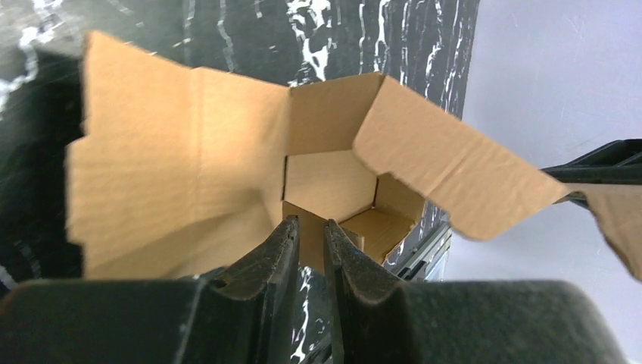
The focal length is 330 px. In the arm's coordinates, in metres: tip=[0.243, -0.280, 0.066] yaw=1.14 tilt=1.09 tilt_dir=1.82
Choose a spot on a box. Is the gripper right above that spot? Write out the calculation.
Box: at (217, 151)
Where the gripper would land: (248, 207)
Gap right in the picture ~ -0.017 m
Gap up in the picture ~ 0.032 m
Picture right, in the arm's axes = (cos(yaw), sin(yaw)) = (cos(1.14), sin(1.14)) = (0.418, 0.909)
Picture up, in the arm's axes = (-sin(yaw), cos(yaw)) = (-0.909, 0.418)
Move = gap right * picture right + gap up * picture up = -0.017 * (0.418, 0.909) + 0.032 * (-0.909, 0.418) = (-0.036, -0.002) m
Target = tip + move = (0.243, -0.280) + (-0.036, -0.002) = (0.207, -0.282) m
Length of the move = sqrt((-0.036)**2 + (-0.002)**2) = 0.036 m
Lined up (within 0.02 m)? 0.036 >= 0.02, so no
